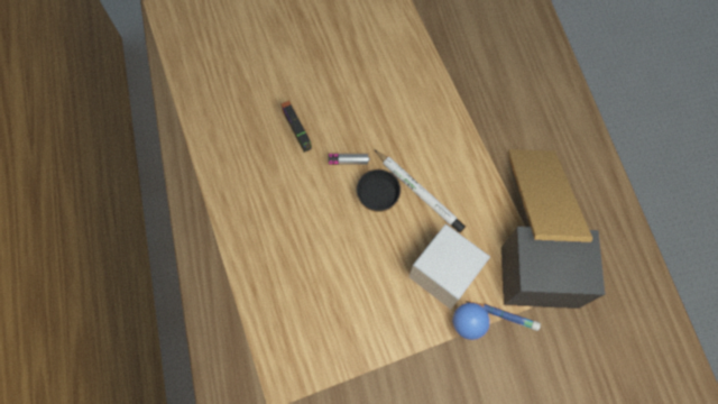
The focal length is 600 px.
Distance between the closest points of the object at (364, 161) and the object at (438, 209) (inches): 0.4 inches
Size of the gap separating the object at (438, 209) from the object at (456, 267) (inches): 0.8 inches
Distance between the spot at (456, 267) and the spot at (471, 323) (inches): 2.5 inches
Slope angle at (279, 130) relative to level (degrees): 0 degrees
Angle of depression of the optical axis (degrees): 69 degrees
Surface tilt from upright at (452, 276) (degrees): 90 degrees
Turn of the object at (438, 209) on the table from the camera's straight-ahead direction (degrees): 46 degrees
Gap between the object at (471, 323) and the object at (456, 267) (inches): 0.2 inches
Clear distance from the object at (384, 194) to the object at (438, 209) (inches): 0.3 inches
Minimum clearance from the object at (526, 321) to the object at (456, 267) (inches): 0.3 inches
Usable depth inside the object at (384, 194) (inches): 0.5 inches
